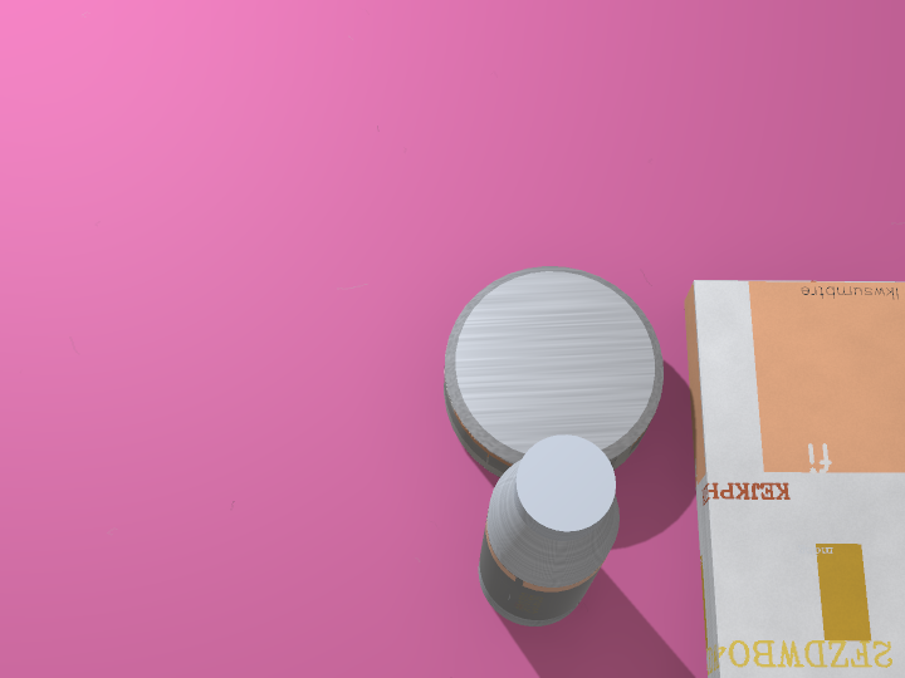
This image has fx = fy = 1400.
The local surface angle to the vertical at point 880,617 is 90°.
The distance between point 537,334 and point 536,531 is 5.2 inches.
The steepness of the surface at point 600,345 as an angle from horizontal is 0°.
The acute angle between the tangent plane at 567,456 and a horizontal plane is 0°.
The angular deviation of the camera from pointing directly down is 21°.
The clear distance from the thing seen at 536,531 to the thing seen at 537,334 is 0.4 inches.
